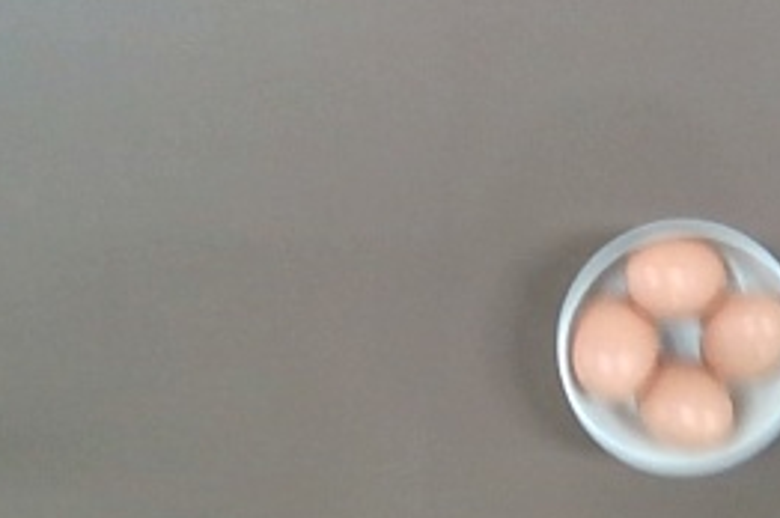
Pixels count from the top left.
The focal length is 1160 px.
I'm curious how wide the brown egg at pixel (689, 406) is. Reply in plain English.
The brown egg at pixel (689, 406) is roughly 4.1 cm across.
Say how far the brown egg at pixel (689, 406) is from the white bowl at pixel (766, 400). Reply in plain English.
Between the brown egg at pixel (689, 406) and the white bowl at pixel (766, 400), the distance is 4.7 cm.
